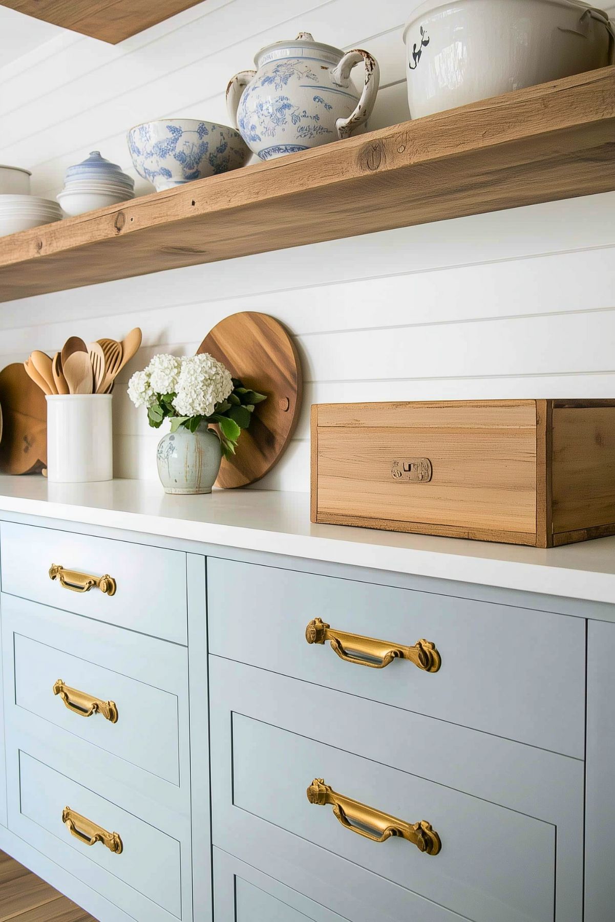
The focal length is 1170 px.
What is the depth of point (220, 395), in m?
2.054
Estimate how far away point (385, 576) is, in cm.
149.4
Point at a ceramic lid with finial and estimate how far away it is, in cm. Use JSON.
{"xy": [299, 50], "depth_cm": 177.1}
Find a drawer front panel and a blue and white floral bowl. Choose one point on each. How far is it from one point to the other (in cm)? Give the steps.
Drawer front panel: pixel (465, 635), depth ≈ 142.3 cm
Blue and white floral bowl: pixel (185, 150), depth ≈ 196.6 cm
Difference across the image ≈ 83.4 cm
Depth difference = 196.6 - 142.3 = 54.3 cm
Distance = sqrt(difference across the image^2 + depth difference^2) = sqrt(83.4^2 + 54.3^2) = 99.5 cm
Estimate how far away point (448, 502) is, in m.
1.529
